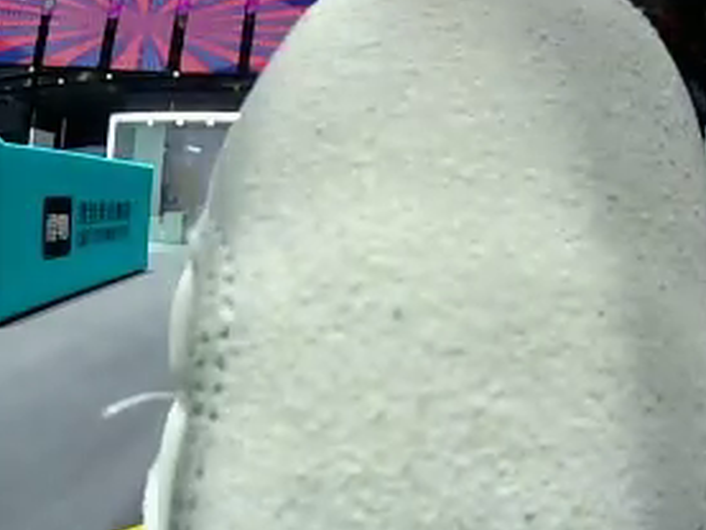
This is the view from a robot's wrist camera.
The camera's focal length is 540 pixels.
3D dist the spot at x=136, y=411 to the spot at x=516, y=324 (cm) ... 23.1
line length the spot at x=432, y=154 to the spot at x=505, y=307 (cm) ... 1.8
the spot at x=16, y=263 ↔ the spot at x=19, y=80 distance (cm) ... 575.1
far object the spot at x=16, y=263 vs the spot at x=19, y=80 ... spot at x=19, y=80
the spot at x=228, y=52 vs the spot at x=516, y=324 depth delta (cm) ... 575.5
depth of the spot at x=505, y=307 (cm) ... 5.0
